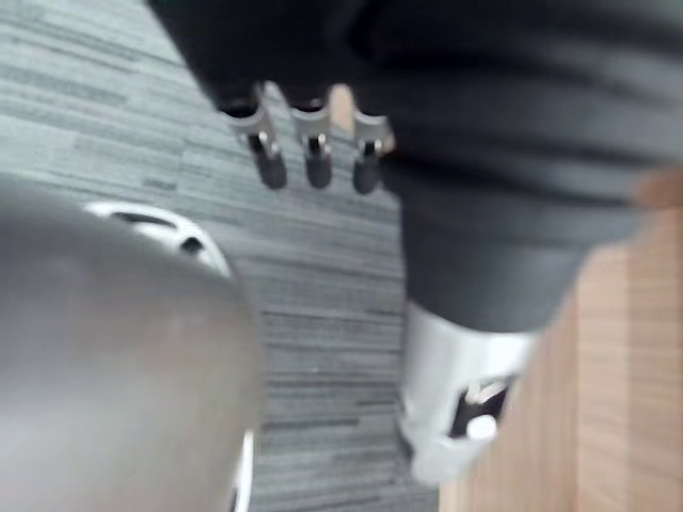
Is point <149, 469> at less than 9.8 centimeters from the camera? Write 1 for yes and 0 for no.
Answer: 1
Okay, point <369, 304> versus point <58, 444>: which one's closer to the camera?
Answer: point <58, 444>
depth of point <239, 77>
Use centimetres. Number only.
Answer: 8.9
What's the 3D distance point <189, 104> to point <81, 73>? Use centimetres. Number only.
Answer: 15.2
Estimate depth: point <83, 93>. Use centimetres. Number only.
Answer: 49.3
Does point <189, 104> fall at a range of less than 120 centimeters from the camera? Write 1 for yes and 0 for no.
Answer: 1
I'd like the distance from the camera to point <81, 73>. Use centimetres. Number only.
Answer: 49.6
